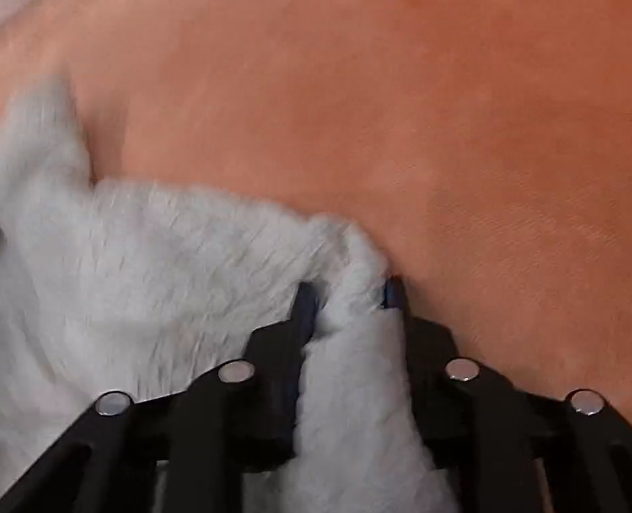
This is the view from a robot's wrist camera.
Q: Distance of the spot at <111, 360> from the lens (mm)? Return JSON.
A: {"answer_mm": 129}
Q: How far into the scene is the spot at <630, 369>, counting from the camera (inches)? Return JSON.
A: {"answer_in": 2.9}
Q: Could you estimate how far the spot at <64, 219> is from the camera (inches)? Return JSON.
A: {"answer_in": 6.4}
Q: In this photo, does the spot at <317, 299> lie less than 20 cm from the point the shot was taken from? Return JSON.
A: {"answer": true}
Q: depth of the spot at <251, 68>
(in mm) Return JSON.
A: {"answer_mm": 167}
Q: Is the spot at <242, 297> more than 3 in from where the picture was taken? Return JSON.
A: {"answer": true}
